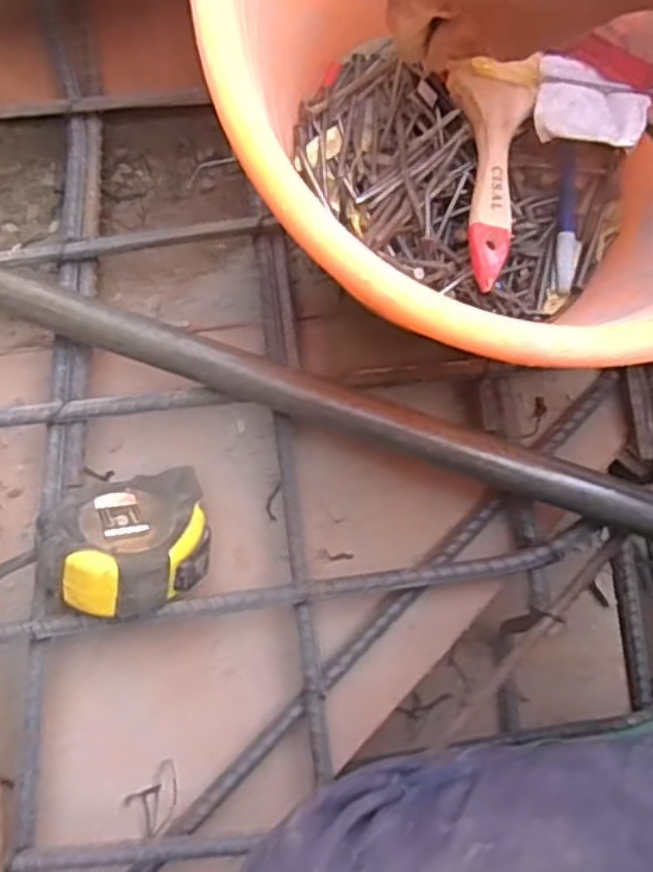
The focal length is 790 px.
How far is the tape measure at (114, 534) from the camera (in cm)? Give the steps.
Edge pixels: (39, 540), (211, 540)
True size ≈ 9.6 cm
Apparent size = 211 − 39 = 172 px
Depth = focal length × true size / apparent size = 790 × 9.6 / 172 = 44.1 cm
